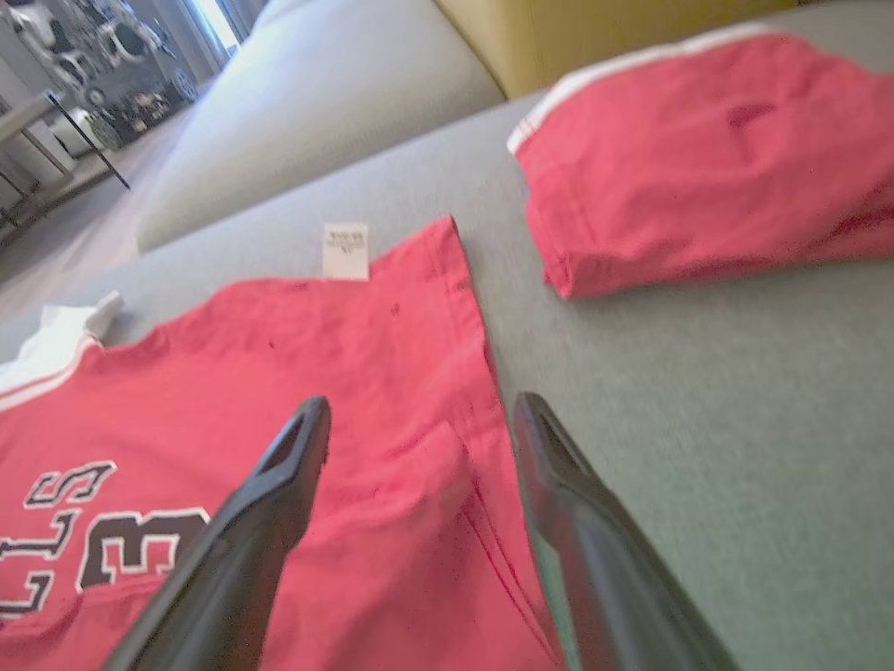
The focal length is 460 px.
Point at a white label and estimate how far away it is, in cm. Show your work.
Pixel: (345, 236)
Edge pixels: (345, 224), (345, 279)
Apparent span = 279 − 224 = 55 px
Real span ≈ 3.2 cm
Depth = focal length × real span ÷ apparent span = 460 × 3.2 ÷ 55 = 26.8 cm
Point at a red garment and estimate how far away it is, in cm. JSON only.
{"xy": [731, 157], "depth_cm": 17.5}
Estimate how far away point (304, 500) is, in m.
0.088
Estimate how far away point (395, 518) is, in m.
0.151
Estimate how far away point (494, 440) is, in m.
0.178
